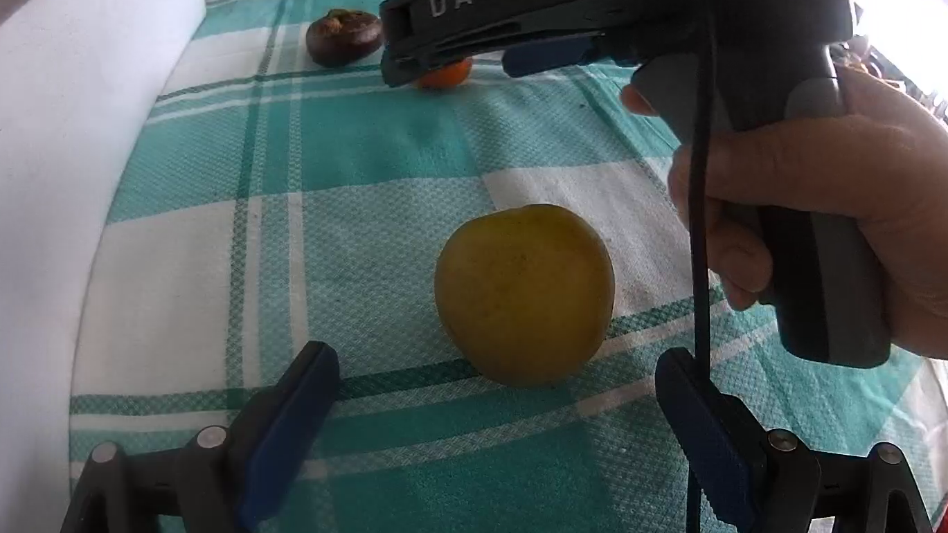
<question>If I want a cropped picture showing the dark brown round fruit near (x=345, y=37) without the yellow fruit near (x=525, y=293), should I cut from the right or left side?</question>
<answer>right</answer>
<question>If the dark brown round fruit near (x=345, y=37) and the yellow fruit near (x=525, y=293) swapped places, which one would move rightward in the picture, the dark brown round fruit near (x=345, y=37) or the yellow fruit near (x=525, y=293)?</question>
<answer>the dark brown round fruit</answer>
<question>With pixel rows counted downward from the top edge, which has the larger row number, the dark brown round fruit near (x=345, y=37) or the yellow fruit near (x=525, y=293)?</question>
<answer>the yellow fruit</answer>
